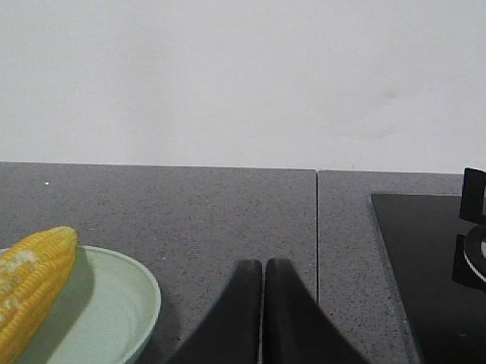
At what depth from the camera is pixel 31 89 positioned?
69.4 cm

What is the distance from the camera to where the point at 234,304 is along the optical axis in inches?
3.69

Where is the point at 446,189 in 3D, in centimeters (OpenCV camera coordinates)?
(23.4, 0.8, 56.9)

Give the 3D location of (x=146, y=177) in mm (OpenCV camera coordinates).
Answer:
(-117, -5, 618)

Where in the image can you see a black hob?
(447, 288)

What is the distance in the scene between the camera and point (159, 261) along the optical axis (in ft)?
1.378

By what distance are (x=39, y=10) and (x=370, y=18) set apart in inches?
16.54

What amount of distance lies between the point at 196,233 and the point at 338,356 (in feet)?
1.295

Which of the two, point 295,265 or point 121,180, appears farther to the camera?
point 121,180

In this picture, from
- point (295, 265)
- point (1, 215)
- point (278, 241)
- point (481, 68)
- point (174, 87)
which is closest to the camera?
point (295, 265)

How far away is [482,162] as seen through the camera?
25.18 inches

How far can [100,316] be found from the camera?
332 mm

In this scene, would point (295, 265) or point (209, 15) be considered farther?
point (209, 15)

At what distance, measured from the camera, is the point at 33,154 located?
0.721 metres

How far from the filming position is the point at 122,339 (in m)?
0.314

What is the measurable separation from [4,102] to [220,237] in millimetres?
425

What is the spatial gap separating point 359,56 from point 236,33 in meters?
0.158

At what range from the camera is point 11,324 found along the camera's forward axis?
274 millimetres
